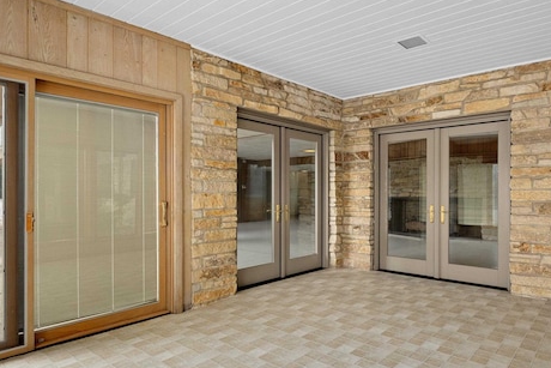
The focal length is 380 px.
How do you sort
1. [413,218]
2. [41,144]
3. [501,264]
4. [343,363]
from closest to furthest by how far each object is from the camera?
[343,363] < [41,144] < [501,264] < [413,218]

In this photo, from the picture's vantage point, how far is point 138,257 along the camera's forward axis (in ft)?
12.3

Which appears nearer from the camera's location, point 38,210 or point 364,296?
point 38,210

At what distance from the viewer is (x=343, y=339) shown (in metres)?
3.13

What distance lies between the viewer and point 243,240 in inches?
188

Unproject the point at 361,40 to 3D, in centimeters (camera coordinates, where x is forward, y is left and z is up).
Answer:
(370, -86, 143)

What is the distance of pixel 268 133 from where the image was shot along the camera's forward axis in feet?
16.6

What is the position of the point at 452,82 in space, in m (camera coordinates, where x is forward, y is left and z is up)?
(4.74, -2.29, 1.32)

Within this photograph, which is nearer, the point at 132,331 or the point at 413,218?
the point at 132,331

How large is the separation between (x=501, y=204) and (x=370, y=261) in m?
2.01

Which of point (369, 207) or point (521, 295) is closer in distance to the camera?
point (521, 295)

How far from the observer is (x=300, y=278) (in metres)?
5.22

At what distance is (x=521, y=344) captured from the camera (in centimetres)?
293

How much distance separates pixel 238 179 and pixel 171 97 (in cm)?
129

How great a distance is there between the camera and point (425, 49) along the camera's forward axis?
3.85 metres

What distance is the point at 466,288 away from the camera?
459cm

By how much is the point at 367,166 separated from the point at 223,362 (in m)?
3.75

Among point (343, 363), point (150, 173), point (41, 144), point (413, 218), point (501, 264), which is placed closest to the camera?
point (343, 363)

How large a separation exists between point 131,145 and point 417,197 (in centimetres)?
375

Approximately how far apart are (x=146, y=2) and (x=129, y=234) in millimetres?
2022

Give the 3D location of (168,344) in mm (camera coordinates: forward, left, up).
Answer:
(3136, 836, -1265)

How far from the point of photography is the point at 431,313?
12.1ft

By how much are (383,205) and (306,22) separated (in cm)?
322
